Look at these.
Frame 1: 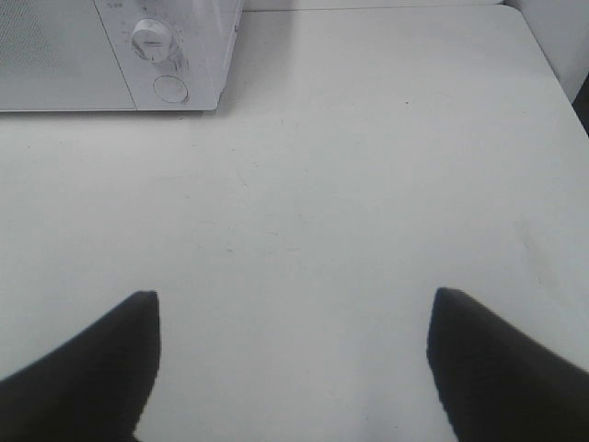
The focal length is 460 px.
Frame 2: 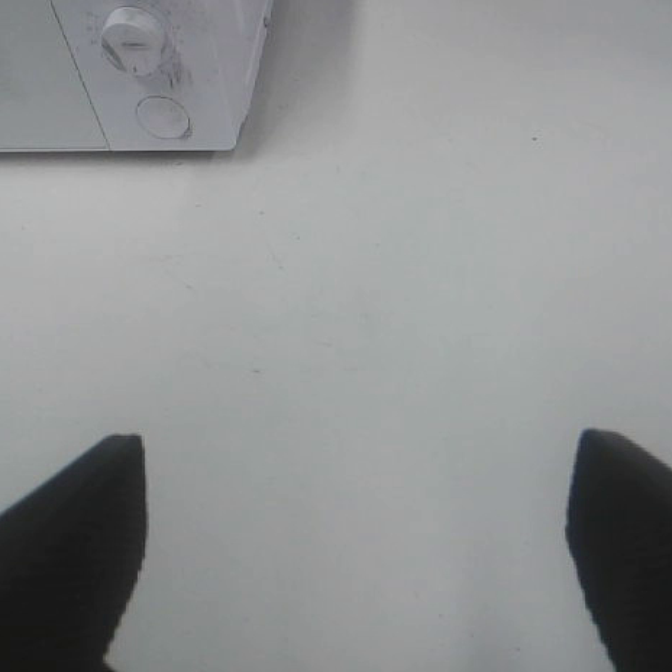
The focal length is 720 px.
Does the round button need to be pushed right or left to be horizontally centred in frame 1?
right
